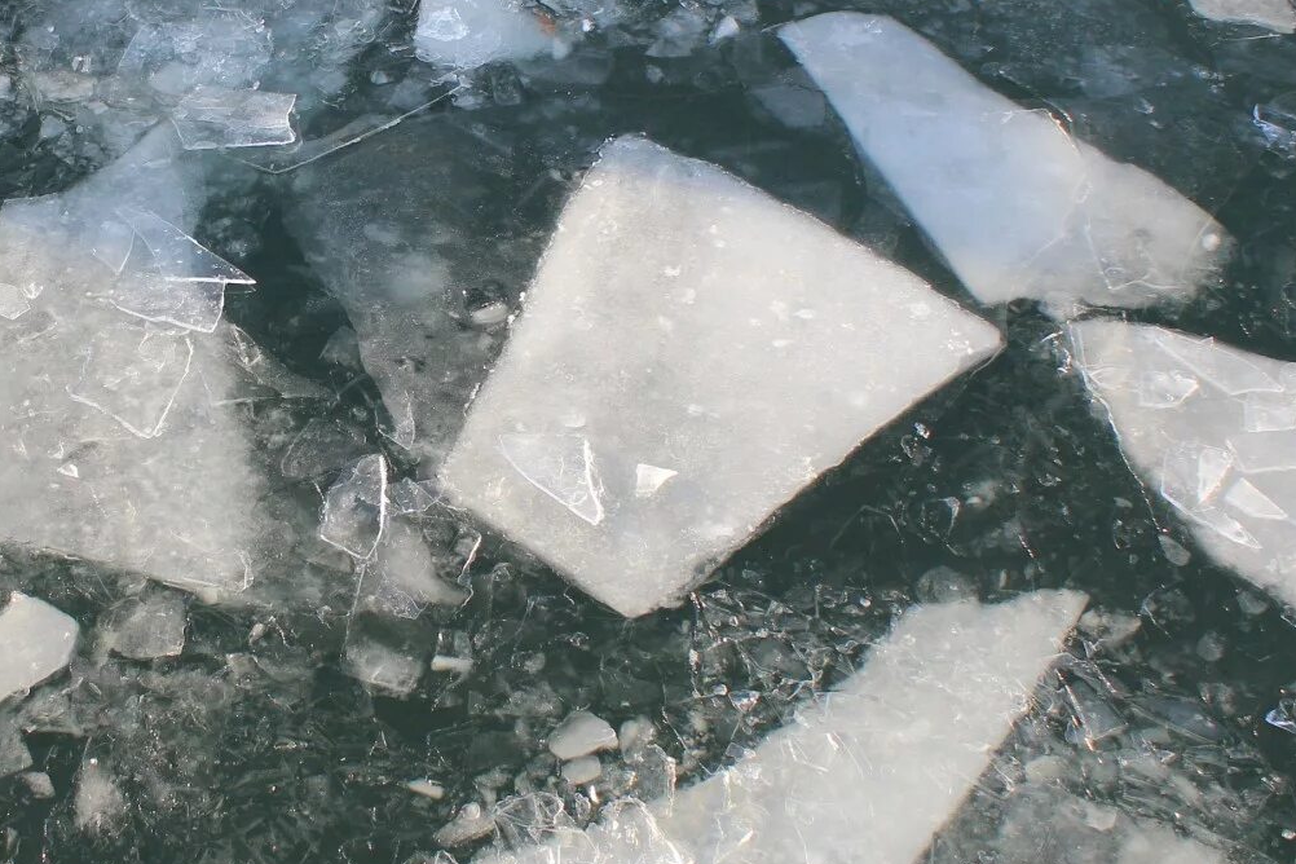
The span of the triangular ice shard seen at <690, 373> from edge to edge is 1.8 feet.
